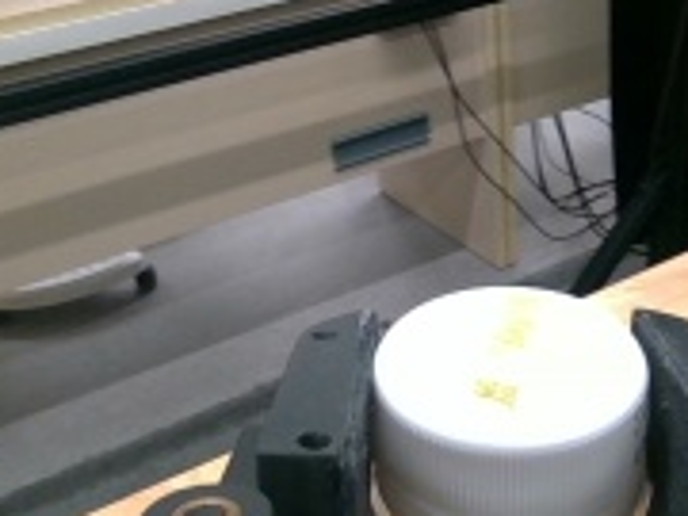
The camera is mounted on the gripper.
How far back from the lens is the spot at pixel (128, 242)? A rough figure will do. 5 ft.
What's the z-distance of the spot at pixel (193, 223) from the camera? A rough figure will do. I'd say 5 ft.
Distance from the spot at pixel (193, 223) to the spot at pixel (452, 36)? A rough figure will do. Just about 2 ft.
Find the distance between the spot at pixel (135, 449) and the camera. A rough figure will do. 5 ft from the camera.
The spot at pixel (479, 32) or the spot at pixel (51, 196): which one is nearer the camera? The spot at pixel (51, 196) is closer to the camera.
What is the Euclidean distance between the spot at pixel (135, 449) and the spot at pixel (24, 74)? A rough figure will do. Approximately 2 ft.
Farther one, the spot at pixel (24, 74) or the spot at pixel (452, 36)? I'd go with the spot at pixel (452, 36).
